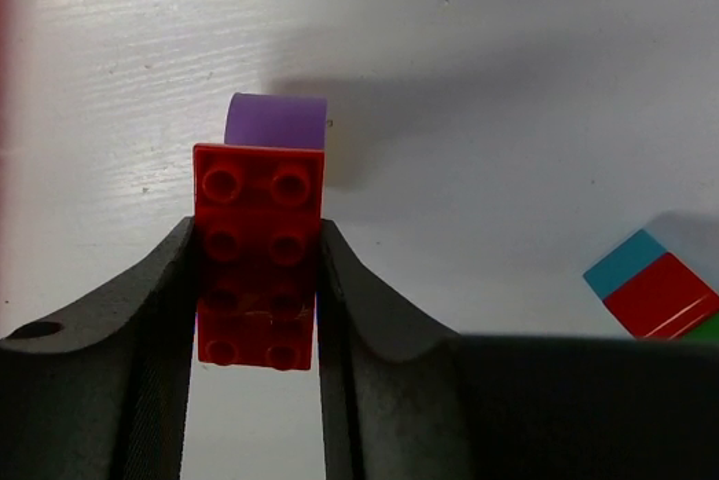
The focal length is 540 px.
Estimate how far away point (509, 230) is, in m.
0.225
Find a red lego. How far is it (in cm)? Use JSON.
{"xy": [666, 300], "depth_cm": 19.5}
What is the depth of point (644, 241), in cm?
21.3
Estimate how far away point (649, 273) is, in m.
0.203
